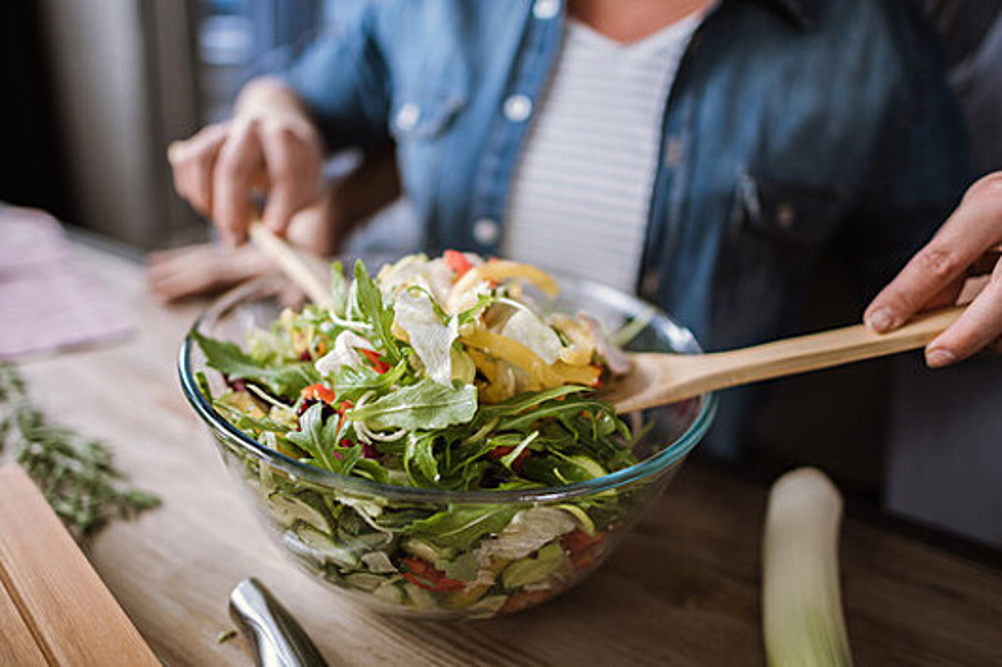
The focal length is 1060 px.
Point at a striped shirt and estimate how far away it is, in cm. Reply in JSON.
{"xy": [594, 155], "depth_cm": 84.2}
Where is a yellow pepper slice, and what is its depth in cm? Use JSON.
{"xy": [502, 275], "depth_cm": 54.9}
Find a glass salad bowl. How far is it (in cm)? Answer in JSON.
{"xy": [438, 521], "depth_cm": 44.6}
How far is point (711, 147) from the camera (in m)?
0.810
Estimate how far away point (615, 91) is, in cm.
82.7
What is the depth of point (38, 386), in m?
0.685
